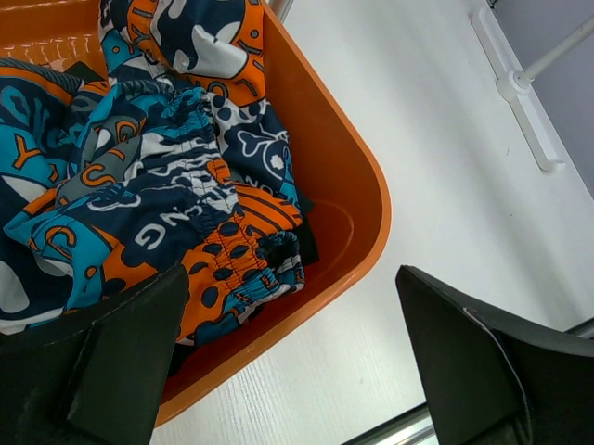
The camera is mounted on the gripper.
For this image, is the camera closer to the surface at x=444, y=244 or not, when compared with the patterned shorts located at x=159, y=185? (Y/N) N
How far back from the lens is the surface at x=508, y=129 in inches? 25.8 inches
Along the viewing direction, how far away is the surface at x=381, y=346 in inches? 16.3 inches
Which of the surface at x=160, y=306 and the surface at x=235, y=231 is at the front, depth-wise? the surface at x=160, y=306
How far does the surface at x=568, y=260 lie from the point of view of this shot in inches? 23.1 inches
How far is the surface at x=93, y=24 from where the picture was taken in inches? 15.1 inches
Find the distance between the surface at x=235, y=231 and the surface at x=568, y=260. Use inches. 24.1 inches
